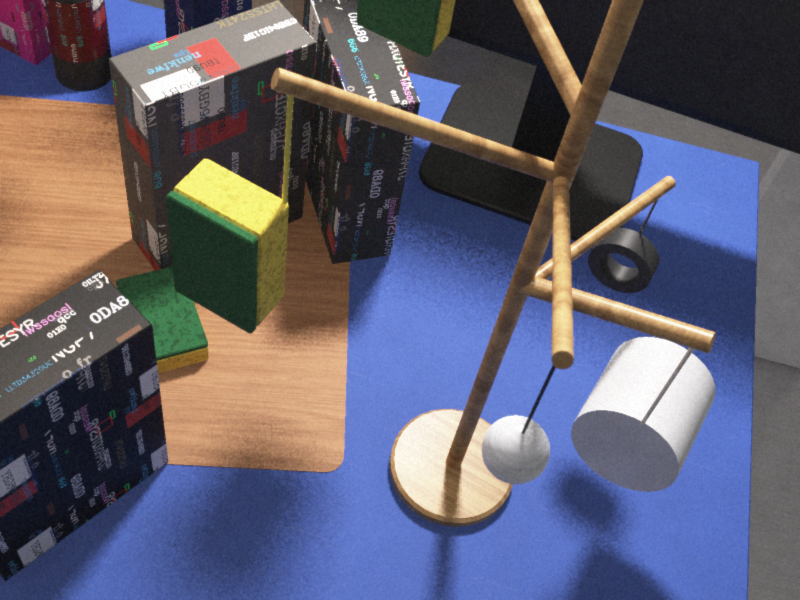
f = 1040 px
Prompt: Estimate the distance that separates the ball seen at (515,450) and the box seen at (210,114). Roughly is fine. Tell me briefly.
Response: Looks like 19 in.

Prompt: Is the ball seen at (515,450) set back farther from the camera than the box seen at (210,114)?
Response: no

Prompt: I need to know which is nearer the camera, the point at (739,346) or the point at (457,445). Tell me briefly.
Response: Going with the point at (457,445).

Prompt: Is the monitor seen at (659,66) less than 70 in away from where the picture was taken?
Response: yes

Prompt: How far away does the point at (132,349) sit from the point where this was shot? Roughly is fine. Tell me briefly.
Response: It's about 28 in away.

